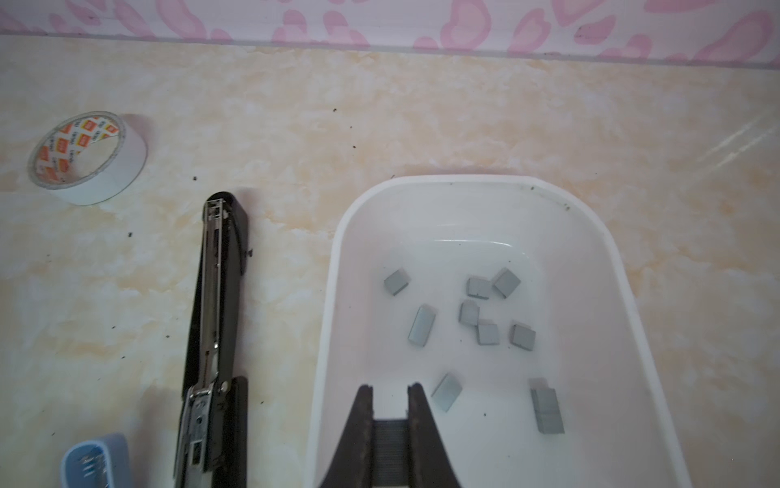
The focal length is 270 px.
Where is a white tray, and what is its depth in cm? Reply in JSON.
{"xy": [337, 236], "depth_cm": 16.6}
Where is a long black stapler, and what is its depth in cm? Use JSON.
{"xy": [215, 338], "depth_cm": 18.6}
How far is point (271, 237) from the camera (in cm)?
24.2
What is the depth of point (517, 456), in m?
0.171
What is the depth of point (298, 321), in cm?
21.3
